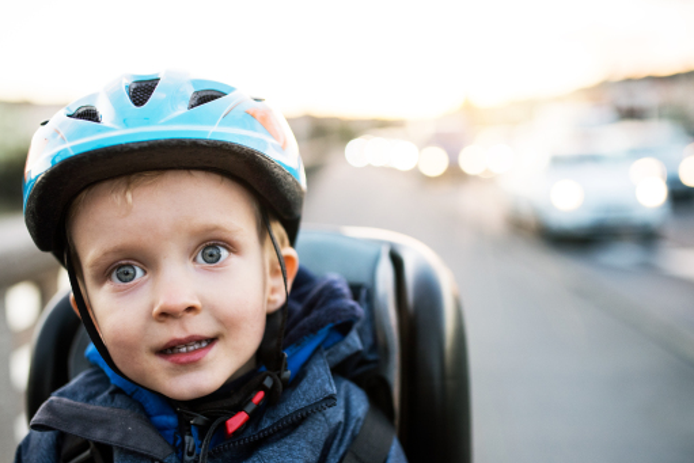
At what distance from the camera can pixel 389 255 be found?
2007 mm

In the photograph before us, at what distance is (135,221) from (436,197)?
15376 millimetres

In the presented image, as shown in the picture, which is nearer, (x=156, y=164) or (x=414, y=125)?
(x=156, y=164)

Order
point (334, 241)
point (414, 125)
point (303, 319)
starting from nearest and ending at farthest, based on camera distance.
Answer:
point (303, 319), point (334, 241), point (414, 125)

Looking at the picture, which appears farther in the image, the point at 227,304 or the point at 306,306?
the point at 306,306

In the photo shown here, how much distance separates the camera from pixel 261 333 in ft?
4.85

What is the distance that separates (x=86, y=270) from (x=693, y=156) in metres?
14.0

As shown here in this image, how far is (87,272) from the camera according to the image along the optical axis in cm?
137

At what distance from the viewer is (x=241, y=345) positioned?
1.42 metres

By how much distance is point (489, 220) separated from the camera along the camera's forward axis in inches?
467

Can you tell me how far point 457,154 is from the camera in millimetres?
21143

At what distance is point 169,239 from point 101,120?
414mm

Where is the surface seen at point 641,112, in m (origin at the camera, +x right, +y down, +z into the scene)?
(15.40, -6.24, 28.99)

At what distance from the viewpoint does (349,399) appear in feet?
5.14

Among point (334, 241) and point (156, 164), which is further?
point (334, 241)

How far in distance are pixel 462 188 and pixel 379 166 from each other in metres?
17.8

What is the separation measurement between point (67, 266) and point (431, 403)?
3.56ft

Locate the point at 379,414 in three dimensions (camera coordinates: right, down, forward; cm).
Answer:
(9, 51, 156)

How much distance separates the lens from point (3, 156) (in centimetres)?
894

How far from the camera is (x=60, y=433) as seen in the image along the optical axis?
5.06 feet

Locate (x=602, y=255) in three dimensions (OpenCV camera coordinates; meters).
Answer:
(3.78, 0.36, 8.21)

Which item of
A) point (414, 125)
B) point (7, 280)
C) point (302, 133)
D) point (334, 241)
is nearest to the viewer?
point (334, 241)

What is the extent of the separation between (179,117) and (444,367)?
3.41ft
